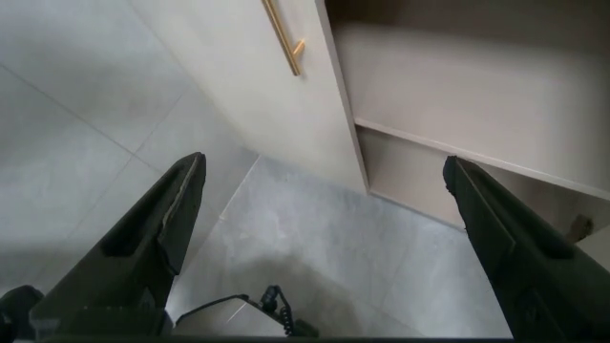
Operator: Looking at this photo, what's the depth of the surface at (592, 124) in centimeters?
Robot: 43.5cm.
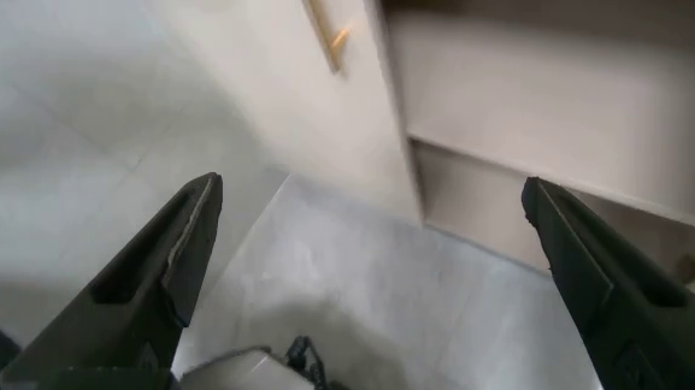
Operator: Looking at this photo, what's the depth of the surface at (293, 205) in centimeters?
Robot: 104.4cm.
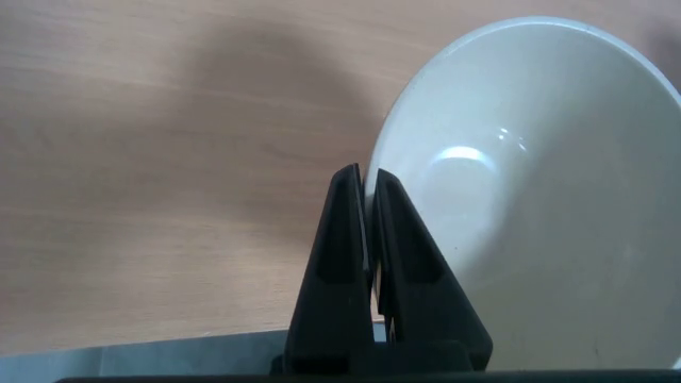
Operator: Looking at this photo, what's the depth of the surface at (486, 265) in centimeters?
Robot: 17.3cm.
